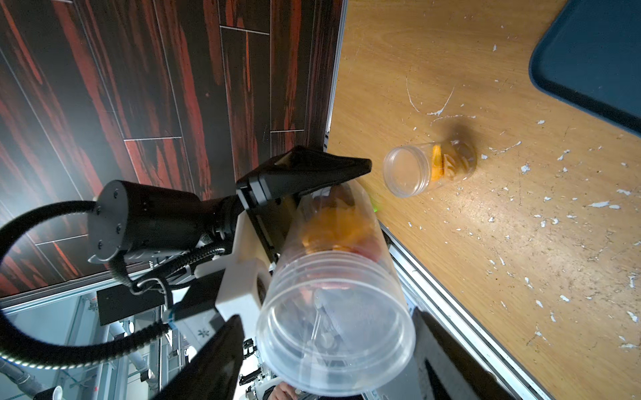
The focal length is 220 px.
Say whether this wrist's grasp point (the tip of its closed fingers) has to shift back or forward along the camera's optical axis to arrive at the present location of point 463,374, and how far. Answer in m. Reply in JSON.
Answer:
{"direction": "back", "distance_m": 0.028}

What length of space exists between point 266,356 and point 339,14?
72.0cm

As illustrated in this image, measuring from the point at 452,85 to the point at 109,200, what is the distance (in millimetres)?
430

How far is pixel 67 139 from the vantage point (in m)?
0.461

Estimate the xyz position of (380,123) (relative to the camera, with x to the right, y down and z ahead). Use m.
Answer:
(0.120, -0.150, 0.484)

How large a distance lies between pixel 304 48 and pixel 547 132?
54.4cm

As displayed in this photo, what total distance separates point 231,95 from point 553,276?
2.237ft

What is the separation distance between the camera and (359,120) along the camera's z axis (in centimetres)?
54.0

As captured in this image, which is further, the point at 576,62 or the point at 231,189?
the point at 231,189

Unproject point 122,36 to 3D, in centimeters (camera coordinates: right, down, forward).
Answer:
(-38.4, -28.6, 42.3)

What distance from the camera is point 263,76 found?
1.898ft

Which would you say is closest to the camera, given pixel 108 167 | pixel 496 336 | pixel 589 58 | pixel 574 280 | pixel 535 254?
pixel 589 58

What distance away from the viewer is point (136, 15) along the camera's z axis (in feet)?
1.370

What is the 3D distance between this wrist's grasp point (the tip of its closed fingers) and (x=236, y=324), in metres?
0.039

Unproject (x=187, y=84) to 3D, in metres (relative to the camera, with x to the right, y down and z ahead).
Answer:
(-0.313, -0.241, 0.510)

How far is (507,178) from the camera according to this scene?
302 millimetres

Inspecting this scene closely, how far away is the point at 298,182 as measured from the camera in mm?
164

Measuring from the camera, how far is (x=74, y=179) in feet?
1.639

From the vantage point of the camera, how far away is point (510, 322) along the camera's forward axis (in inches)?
12.99

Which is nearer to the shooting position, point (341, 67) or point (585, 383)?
point (585, 383)

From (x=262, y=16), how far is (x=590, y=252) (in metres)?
0.678

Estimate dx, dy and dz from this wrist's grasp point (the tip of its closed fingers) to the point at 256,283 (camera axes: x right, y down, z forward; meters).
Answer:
(-0.038, -0.007, 0.027)

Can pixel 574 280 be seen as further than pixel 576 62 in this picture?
Yes

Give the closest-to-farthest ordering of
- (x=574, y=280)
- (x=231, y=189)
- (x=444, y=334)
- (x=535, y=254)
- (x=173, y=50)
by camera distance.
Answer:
(x=444, y=334)
(x=574, y=280)
(x=535, y=254)
(x=173, y=50)
(x=231, y=189)

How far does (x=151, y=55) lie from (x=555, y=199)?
0.710 m

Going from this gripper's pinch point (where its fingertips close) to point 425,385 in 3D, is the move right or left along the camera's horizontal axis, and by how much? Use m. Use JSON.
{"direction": "right", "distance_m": 0.038}

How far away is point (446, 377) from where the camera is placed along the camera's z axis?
75 mm
